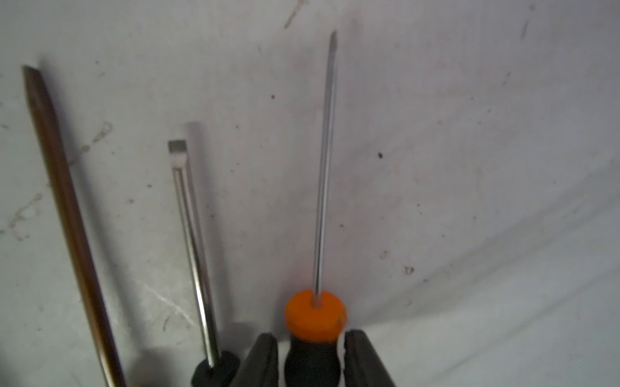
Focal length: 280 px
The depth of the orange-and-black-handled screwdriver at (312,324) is 9 centimetres.
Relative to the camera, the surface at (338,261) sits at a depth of 10 centimetres.
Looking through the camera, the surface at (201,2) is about 8 centimetres away.
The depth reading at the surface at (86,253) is 8 centimetres.
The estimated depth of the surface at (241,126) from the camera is 8 centimetres.
